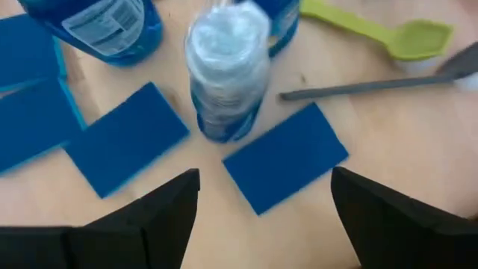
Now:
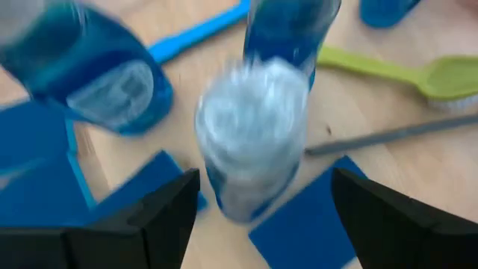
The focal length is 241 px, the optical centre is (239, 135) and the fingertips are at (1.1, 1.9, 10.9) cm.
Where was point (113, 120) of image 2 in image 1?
[104, 48]
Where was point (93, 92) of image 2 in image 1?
[87, 18]
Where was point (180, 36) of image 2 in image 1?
out of view
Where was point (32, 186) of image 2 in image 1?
[27, 104]
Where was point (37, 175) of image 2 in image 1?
[30, 95]
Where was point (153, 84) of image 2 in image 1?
[144, 16]
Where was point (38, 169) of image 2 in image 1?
[30, 90]
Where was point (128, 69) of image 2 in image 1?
out of view
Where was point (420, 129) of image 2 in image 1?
[382, 85]
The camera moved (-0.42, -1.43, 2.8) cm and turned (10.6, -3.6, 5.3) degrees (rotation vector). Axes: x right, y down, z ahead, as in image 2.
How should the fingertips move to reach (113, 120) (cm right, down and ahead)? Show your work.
In image 1: (104, 48)
Lens distortion: small, but the point shifts too little to triangulate reliably
Estimated depth ≈ 18.5 cm
Right of the camera = (x - centre x) × depth / focal length = (113 - 239) × 18.5 / 241 = -9.7 cm
Down from the camera = (y - centre y) × depth / focal length = (120 - 135) × 18.5 / 241 = -1.2 cm
Offset = (right, down, depth) - fingertips = (-9.7, -1.2, 18.5) - (1.1, 1.9, 10.9) = (-10.8, -3.1, 7.6) cm
Between the fingers? no
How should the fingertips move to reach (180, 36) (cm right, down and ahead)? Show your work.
In image 1: out of view, so can't triangulate
Estimated depth ≈ 25.0 cm
Right of the camera ≈ -6.2 cm
Down from the camera ≈ -10.4 cm
Offset = (right, down, depth) - fingertips = (-6.2, -10.4, 25.0) - (1.1, 1.9, 10.9) = (-7.3, -12.3, 14.1) cm
Between the fingers? no
